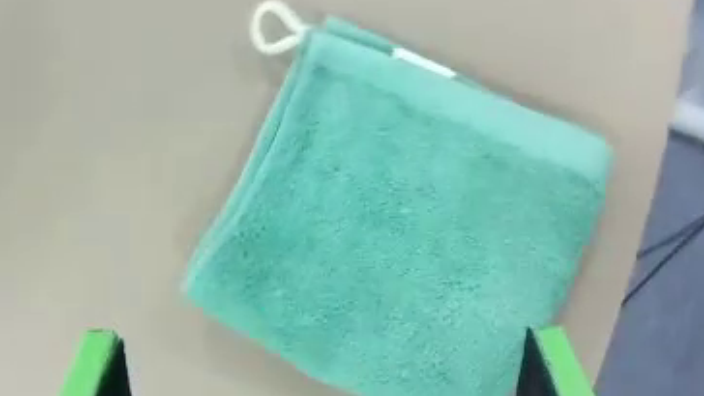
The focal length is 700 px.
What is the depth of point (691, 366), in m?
1.13
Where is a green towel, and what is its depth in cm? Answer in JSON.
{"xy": [405, 221], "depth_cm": 34.9}
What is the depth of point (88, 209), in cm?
39.6
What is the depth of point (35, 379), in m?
0.38
